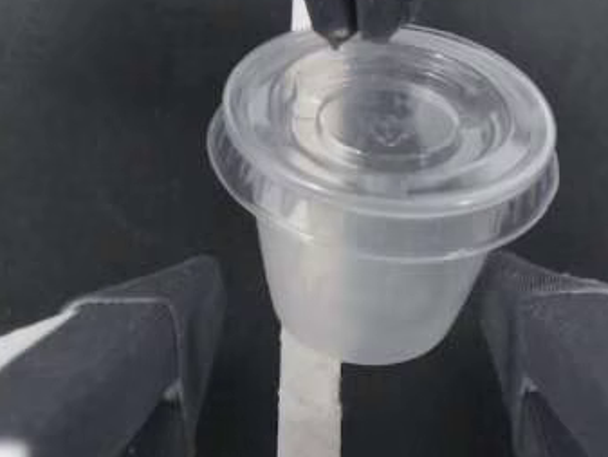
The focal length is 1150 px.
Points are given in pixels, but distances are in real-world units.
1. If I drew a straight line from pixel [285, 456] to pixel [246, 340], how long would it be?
18 mm
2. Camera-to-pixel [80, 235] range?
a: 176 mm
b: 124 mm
a: 176 mm
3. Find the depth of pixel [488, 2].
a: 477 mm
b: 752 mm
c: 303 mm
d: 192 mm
d: 192 mm
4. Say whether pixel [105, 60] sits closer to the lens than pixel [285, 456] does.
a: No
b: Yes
a: No
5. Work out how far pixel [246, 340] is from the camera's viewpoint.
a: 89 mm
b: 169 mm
b: 169 mm
